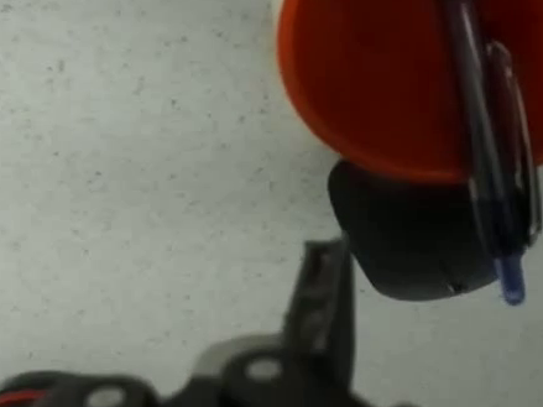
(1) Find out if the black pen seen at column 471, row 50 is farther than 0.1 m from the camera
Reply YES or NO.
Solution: YES
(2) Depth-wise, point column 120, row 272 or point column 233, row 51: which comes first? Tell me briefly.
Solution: It's point column 233, row 51.
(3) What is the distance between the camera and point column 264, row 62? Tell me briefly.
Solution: The camera is 0.296 m from point column 264, row 62.
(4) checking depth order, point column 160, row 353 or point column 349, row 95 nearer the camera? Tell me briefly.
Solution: Point column 349, row 95, it seems.
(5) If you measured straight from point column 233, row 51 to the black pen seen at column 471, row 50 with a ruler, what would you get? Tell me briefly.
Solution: Best guess: 0.117 m.
